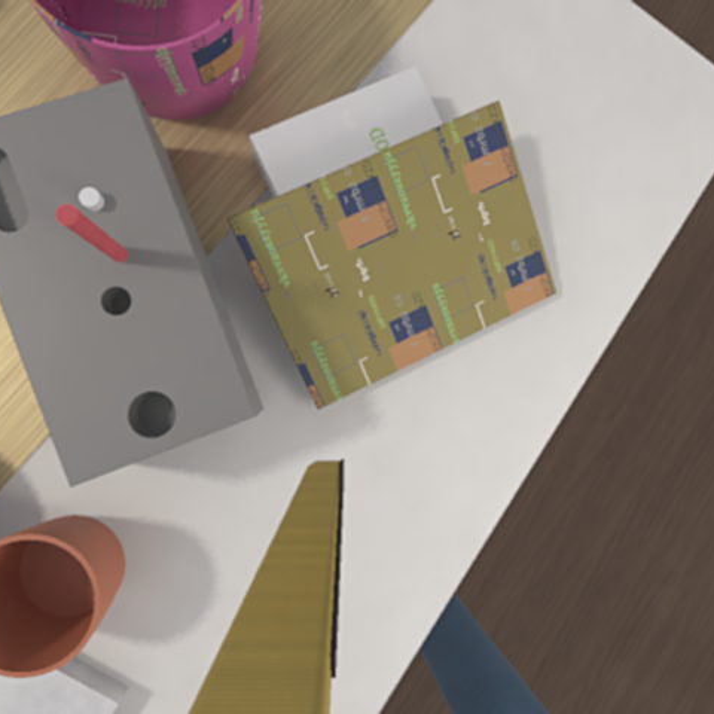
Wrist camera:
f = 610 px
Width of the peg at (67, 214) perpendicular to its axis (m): 0.007 m
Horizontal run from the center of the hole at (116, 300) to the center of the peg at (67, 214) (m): 0.019 m
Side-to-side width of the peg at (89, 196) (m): 0.008 m
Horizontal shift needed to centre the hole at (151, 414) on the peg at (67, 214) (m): 0.067 m
